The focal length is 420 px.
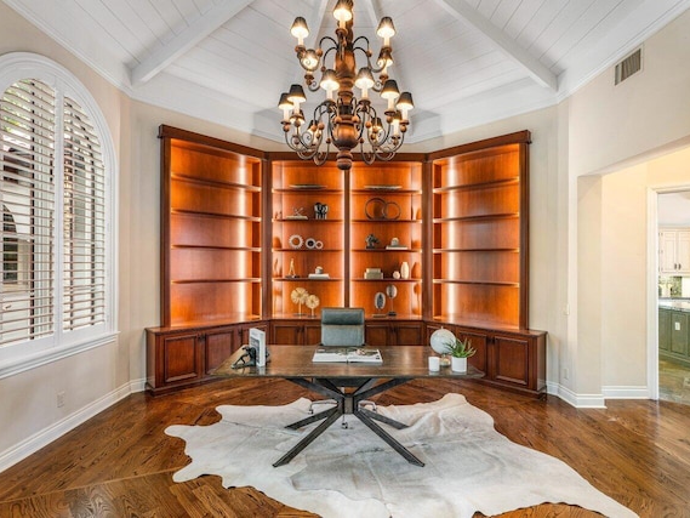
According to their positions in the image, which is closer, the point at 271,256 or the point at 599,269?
the point at 599,269

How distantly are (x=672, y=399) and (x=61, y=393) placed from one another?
5.65 m

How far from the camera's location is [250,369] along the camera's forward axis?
280 cm

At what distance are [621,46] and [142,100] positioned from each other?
14.8 feet

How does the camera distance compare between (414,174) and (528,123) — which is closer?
(528,123)

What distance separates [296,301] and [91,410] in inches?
95.3

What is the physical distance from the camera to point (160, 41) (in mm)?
3971

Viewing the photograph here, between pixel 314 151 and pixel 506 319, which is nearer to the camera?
pixel 314 151

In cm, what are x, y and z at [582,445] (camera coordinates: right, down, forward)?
(181, 143, 317)

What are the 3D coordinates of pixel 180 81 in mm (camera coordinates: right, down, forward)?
(-1811, -1944, 4565)

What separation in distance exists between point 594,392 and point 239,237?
4.31 meters

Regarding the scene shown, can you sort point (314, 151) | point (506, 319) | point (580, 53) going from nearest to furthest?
point (314, 151) → point (580, 53) → point (506, 319)

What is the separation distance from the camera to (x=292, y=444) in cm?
313

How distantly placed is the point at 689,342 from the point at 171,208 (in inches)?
262

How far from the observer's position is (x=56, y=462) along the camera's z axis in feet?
9.55

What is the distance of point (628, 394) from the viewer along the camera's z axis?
424 cm

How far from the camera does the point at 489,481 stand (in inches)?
104

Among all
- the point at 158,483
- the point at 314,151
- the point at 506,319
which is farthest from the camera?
the point at 506,319

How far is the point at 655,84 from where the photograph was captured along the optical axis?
123 inches

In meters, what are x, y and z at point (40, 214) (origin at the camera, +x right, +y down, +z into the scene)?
(-2.33, -0.34, 3.18)

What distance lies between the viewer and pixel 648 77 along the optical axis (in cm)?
319

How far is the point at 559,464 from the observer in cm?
287

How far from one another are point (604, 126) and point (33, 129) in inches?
184
